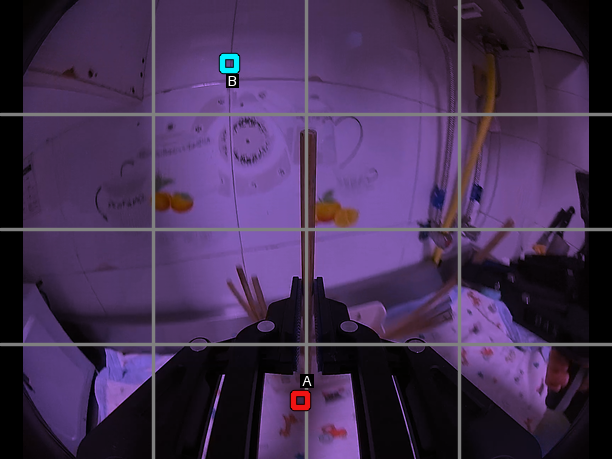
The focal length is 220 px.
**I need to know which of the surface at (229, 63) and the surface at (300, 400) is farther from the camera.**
surface at (300, 400)

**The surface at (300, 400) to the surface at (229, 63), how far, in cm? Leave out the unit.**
52.9

